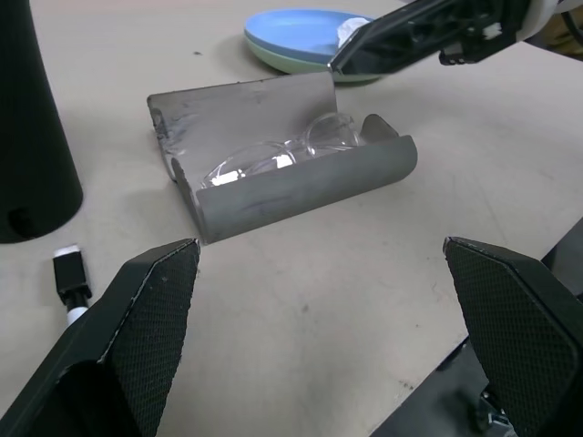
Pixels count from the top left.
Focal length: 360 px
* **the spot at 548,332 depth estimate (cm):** 6.2
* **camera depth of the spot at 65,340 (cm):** 6.1
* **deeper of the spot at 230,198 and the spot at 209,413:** spot at 230,198
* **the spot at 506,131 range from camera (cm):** 33.3
